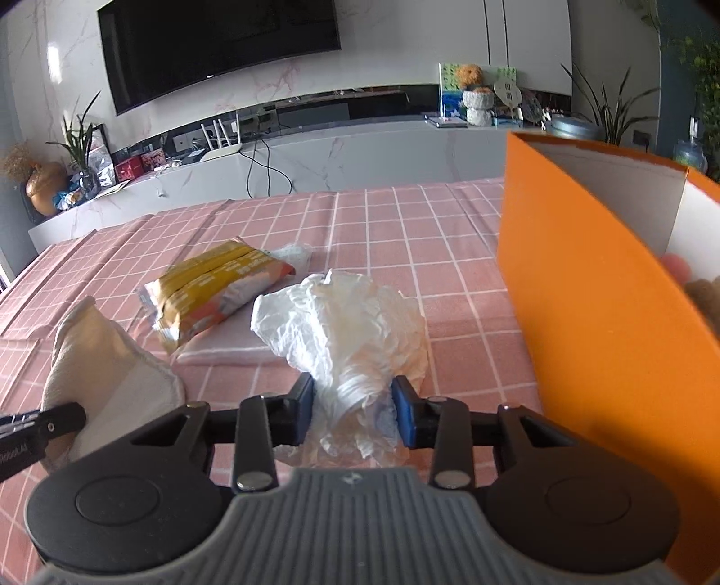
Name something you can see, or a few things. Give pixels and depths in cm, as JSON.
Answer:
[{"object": "marble ledge", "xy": [360, 152], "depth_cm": 131.8}, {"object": "orange box", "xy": [585, 279], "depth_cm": 12.5}]

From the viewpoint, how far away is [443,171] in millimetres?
1353

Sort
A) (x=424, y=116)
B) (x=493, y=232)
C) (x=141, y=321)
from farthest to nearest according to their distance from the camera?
(x=424, y=116) > (x=493, y=232) > (x=141, y=321)

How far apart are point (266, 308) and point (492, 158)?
145.7cm

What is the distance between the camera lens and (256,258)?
27.9 cm

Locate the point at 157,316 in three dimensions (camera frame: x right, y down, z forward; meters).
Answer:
(-0.160, 0.010, 0.239)

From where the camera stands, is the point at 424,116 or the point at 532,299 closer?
the point at 532,299

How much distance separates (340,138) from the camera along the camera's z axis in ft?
4.20

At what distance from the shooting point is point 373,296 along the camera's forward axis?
16.6 centimetres

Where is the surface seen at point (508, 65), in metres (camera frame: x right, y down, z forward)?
(0.745, -1.152, 1.204)

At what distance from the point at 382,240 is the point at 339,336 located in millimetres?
206

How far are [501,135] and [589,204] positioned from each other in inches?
55.65

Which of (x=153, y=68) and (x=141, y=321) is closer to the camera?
(x=141, y=321)

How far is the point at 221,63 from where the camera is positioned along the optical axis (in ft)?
3.81

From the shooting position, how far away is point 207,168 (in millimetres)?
1345

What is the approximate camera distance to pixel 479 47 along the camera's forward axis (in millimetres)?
1163

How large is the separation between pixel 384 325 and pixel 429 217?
24.4 cm

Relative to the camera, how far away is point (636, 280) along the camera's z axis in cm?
8.5
